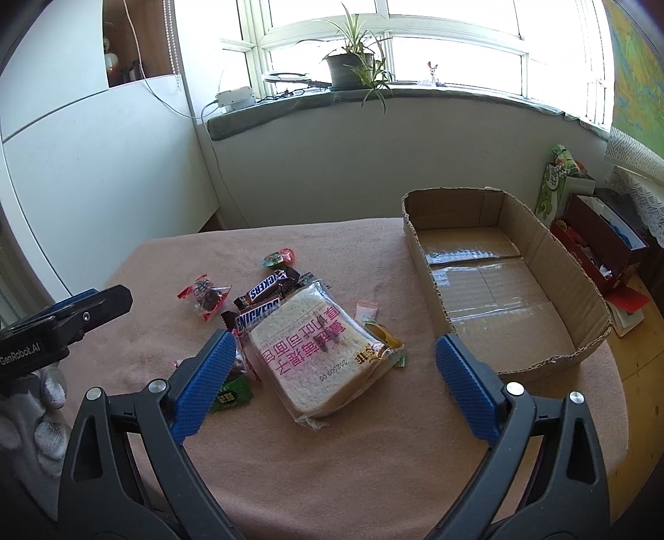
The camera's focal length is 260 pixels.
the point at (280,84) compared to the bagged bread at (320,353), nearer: bagged bread at (320,353)
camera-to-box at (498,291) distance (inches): 9.6
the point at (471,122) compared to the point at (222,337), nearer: point at (222,337)
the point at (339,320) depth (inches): 7.9
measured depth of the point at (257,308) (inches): 10.0
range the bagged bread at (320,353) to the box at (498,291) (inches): 8.2
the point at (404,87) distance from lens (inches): 22.5
